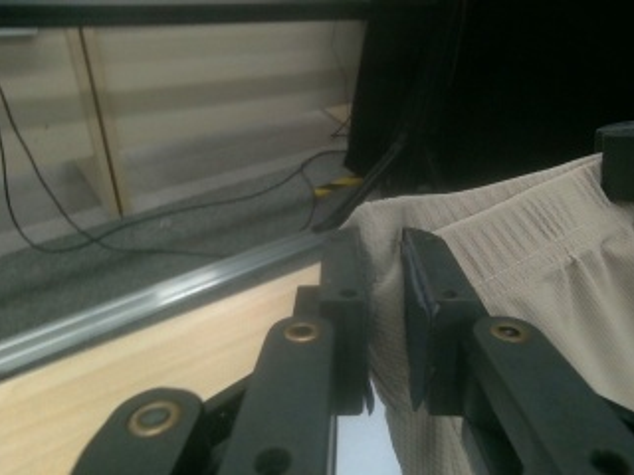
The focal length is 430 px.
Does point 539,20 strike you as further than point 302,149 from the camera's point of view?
No

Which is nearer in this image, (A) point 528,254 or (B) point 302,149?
(A) point 528,254

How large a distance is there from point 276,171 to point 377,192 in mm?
444

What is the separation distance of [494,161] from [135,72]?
3.577ft

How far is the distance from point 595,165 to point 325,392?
13.7 cm

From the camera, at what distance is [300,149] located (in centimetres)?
196.1

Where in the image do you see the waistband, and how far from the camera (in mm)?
[522, 210], 130 mm

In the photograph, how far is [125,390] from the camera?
12.46 inches

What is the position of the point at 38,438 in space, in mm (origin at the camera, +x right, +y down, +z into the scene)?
(-181, 131, 286)

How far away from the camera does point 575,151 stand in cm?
109.3

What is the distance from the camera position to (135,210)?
1.502 m

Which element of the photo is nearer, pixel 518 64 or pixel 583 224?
pixel 583 224

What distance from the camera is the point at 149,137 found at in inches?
53.74

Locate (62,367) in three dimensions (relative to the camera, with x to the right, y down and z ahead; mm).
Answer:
(-188, 96, 325)

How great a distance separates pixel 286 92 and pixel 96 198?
0.777 metres

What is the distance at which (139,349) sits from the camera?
1.128 feet

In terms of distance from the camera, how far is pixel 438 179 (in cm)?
147.8

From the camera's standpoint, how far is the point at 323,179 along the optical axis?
1798 mm
